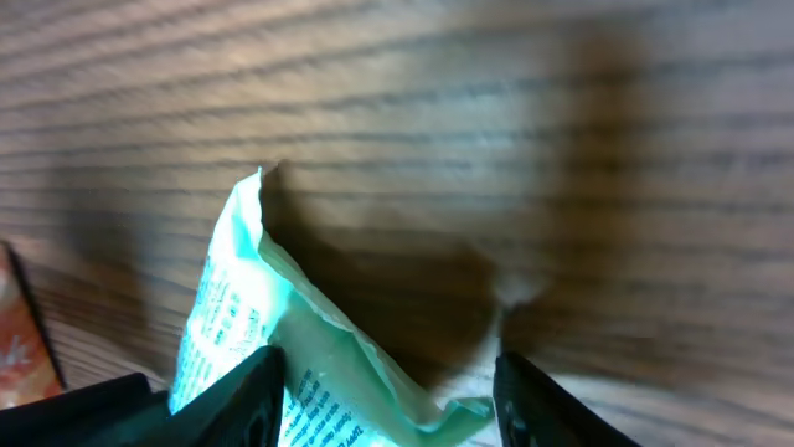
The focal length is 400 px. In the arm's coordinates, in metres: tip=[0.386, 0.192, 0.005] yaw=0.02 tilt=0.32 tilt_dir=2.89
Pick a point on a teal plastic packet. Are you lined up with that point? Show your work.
Teal plastic packet: pixel (356, 404)
Going straight down, the gripper lands at: (392, 369)
Gap right in the image ≈ -0.004 m
Gap up in the image ≈ -0.002 m
Image right, in the arm's axes = (cos(yaw), sin(yaw)) = (cos(0.02), sin(0.02)) = (1.000, 0.020)
Image up, in the arm's axes = (-sin(yaw), cos(yaw)) = (-0.020, 1.000)
Move = gap right · image right + gap up · image up = -0.004 · (1.000, 0.020) + (-0.002) · (-0.020, 1.000) = (-0.004, -0.002) m
New position = tip + move = (0.386, 0.192) + (-0.004, -0.002) = (0.382, 0.190) m
Length of the move = √((-0.004)² + (-0.002)²) = 0.004 m
Lined up (within 0.02 m)? 0.004 < 0.02, so yes
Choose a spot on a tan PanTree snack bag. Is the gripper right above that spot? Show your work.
Tan PanTree snack bag: pixel (29, 380)
Going straight down, the gripper lands at: (392, 369)
Gap right in the image ≈ -0.158 m
Gap up in the image ≈ -0.052 m
Image right, in the arm's axes = (cos(yaw), sin(yaw)) = (cos(0.02), sin(0.02)) = (1.000, 0.020)
Image up, in the arm's axes = (-sin(yaw), cos(yaw)) = (-0.020, 1.000)
Move = gap right · image right + gap up · image up = -0.158 · (1.000, 0.020) + (-0.052) · (-0.020, 1.000) = (-0.157, -0.055) m
New position = tip + move = (0.386, 0.192) + (-0.157, -0.055) = (0.229, 0.137) m
Length of the move = √((-0.157)² + (-0.055)²) = 0.166 m
Lined up (within 0.02 m)? 0.166 ≥ 0.02, so no
